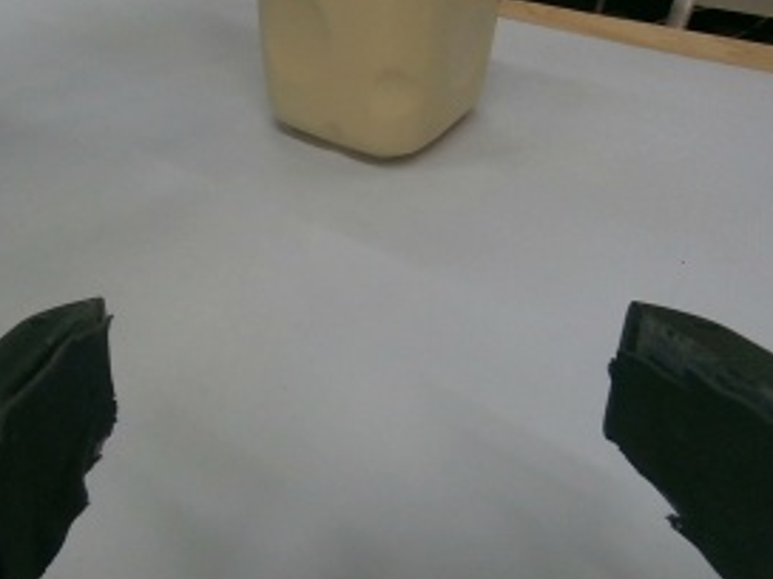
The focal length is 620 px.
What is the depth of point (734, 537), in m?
0.071
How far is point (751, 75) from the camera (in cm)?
31.7
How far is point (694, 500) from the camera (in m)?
0.077
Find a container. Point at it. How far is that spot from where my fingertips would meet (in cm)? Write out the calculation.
Where the fingertips would meet: pixel (346, 336), depth: about 11.2 cm
Container: pixel (376, 24), depth: about 22.2 cm
Ahead = object depth - fingertip depth = 22.2 - 11.2 = 11.0 cm
Right of the fingertips: about 2.0 cm
Down from the fingertips: about -10.6 cm
Straight-line distance = sqrt(ahead^2 + right^2 + down^2) = sqrt(11.0^2 + 2.0^2 + (-10.6)^2) = 15.4 cm
